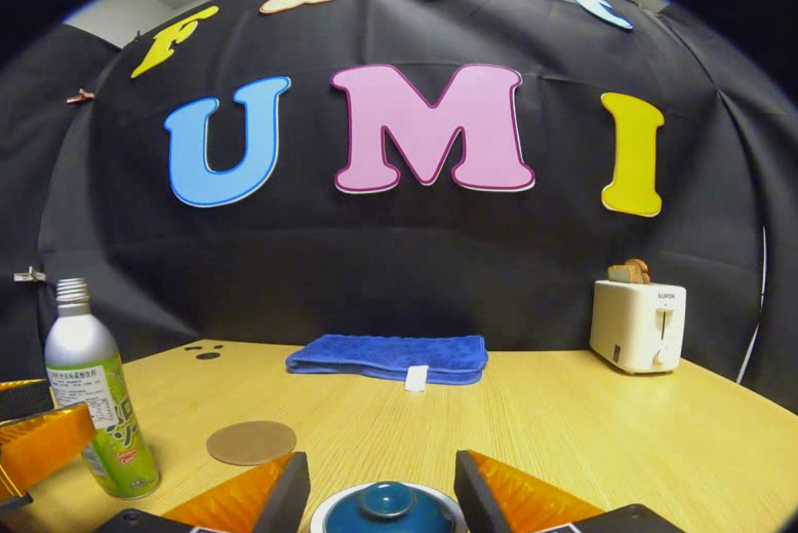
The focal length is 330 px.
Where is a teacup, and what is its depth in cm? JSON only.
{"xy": [389, 530], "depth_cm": 12.1}
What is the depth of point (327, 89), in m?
0.513
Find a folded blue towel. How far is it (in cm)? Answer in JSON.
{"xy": [389, 355], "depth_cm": 61.5}
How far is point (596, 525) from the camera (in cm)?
6.0
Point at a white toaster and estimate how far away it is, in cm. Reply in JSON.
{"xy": [637, 326], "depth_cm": 41.7}
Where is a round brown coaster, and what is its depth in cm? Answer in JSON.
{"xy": [250, 443], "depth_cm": 29.9}
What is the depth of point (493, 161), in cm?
52.5
